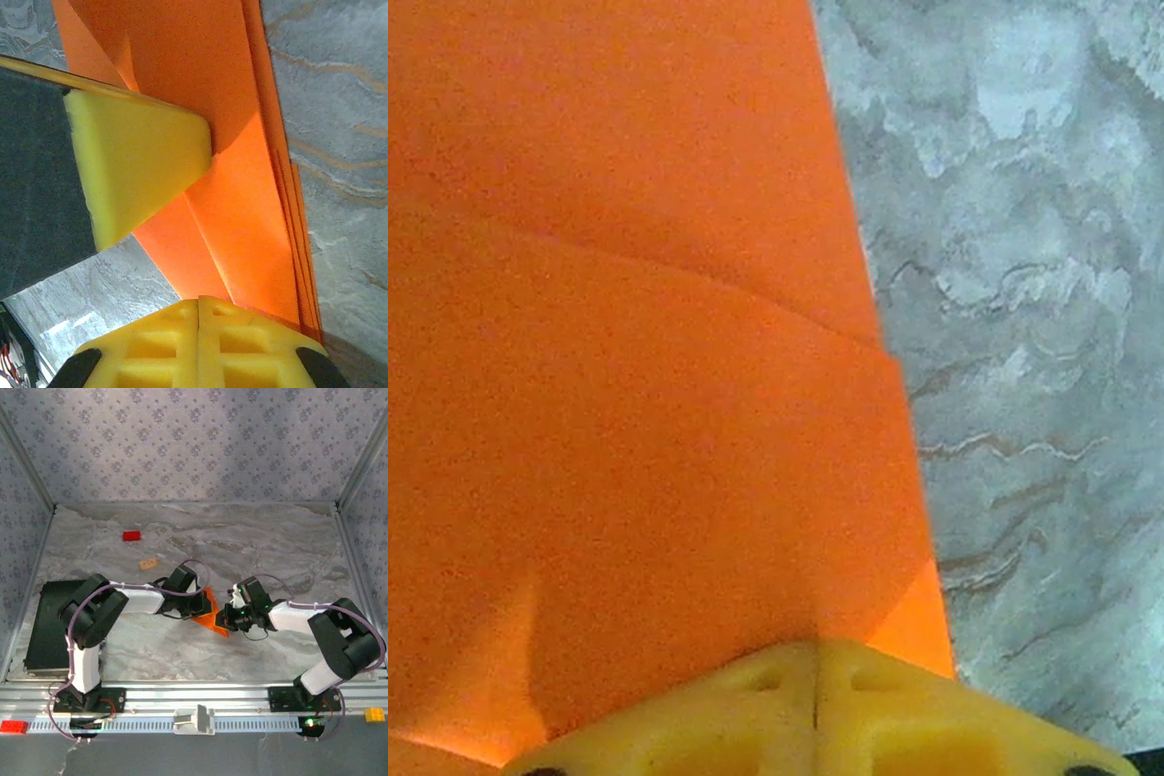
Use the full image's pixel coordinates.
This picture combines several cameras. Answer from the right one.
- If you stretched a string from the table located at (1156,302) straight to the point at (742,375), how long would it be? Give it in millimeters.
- 96 millimeters.
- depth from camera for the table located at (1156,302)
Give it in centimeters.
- 13.7 centimeters.
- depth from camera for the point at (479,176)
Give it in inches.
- 2.1 inches.
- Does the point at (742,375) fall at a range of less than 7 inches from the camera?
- Yes.
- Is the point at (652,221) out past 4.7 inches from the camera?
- No.
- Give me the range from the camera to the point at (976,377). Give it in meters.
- 0.104 meters.
